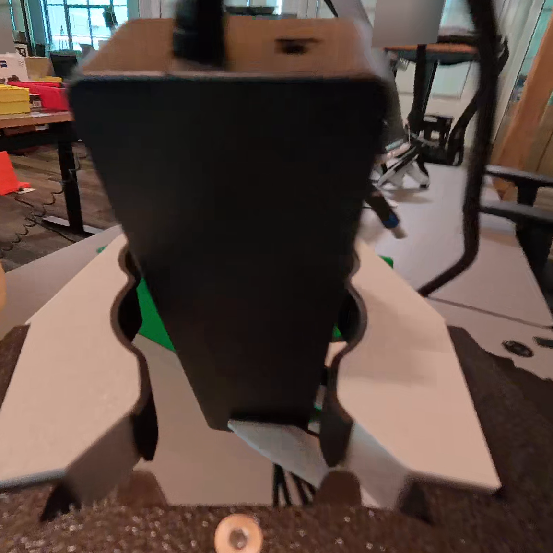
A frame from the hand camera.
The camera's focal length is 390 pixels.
Q1. Does pixel (57, 363) appear closer to the camera than pixel (13, 179) in this picture? Answer in JSON.
A1. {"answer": true}

Q2. I need to know: is pixel (538, 506) over 1 inch from the camera? Answer in JSON.
A2. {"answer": true}

Q3. Which one is farther, camera-wise: pixel (188, 72) or pixel (206, 378)? Answer in JSON.
A3. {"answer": "pixel (206, 378)"}

Q4. whats closer to the camera pixel (17, 271) or pixel (536, 233)
Answer in JSON.
A4. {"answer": "pixel (17, 271)"}

Q5. how far pixel (13, 179) from pixel (536, 233)
Use inches. A rough figure will do. Answer in JSON.
A5. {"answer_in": 138}

Q6. How far do you reckon pixel (538, 506) is from pixel (57, 363) in inches? A rough figure will do. Answer in JSON.
A6. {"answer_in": 3}

Q7. Please estimate how far pixel (206, 378) lies from pixel (17, 271). Use inches. A rough figure will do. Answer in JSON.
A7. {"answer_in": 22}

